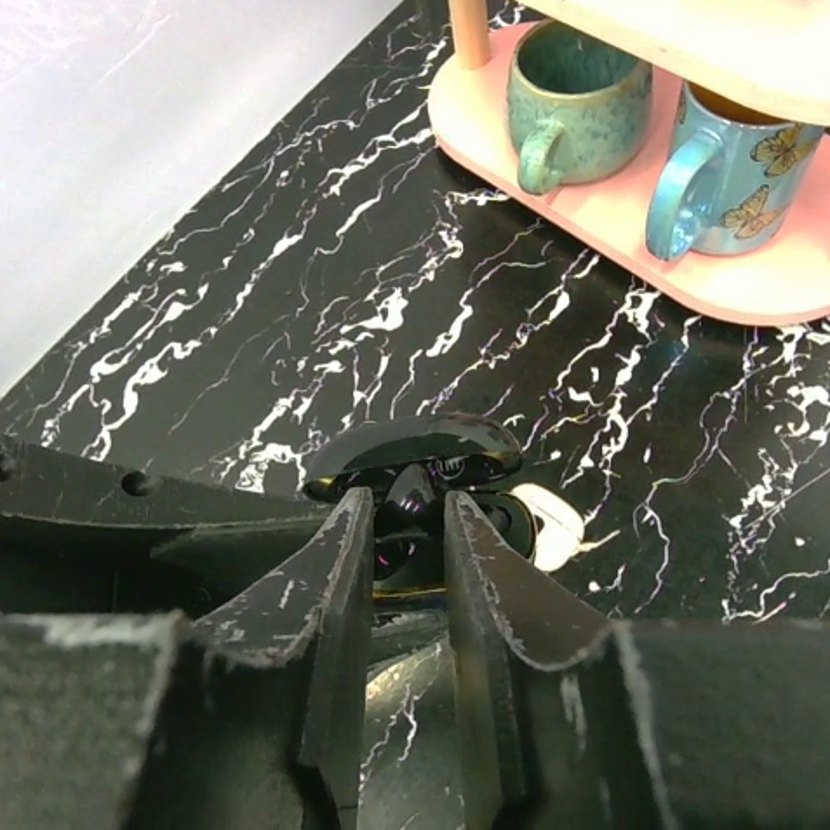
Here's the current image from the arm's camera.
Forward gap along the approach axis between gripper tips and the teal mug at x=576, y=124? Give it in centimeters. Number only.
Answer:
36.5
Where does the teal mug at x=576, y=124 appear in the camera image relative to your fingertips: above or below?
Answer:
above
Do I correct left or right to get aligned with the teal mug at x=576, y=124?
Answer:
right
